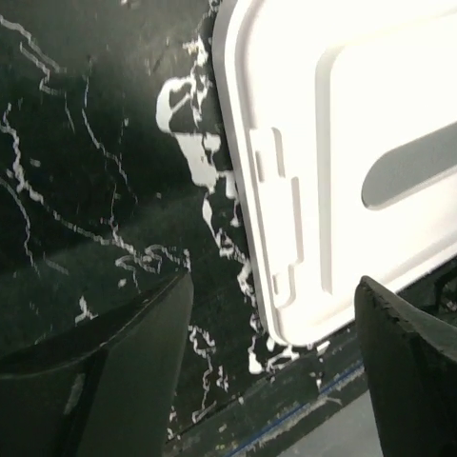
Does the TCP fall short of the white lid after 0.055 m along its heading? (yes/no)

yes

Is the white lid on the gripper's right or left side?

right

